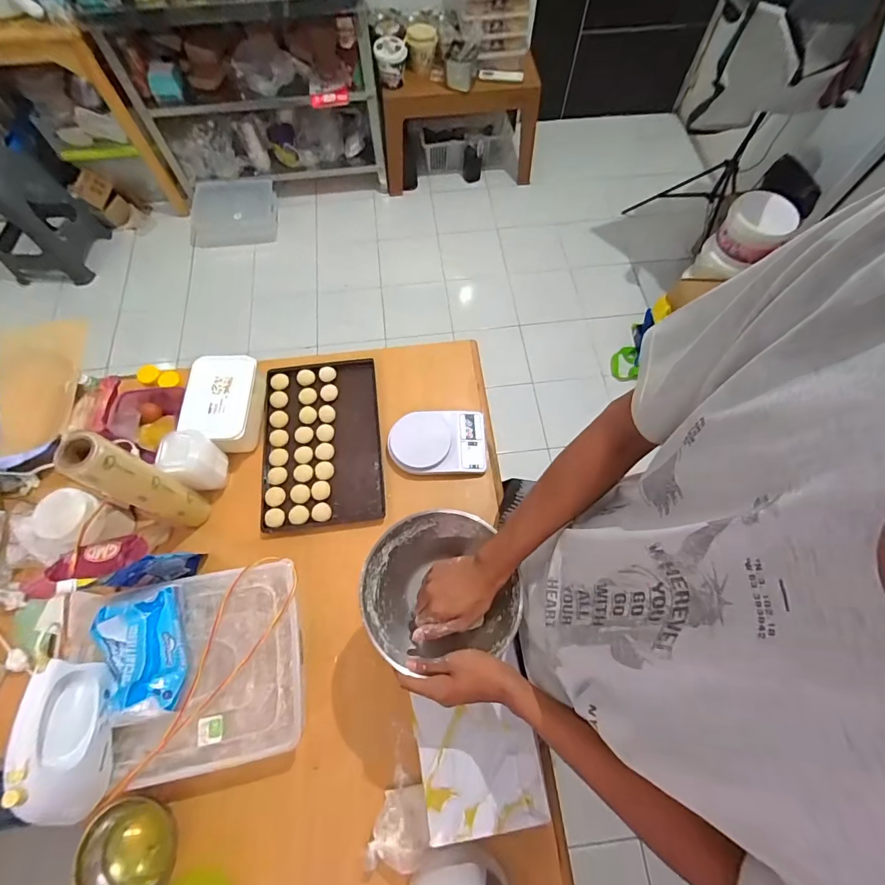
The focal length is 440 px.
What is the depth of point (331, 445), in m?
0.90
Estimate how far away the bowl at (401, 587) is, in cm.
62.8
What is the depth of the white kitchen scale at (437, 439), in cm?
89.1
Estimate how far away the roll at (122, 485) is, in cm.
71.3
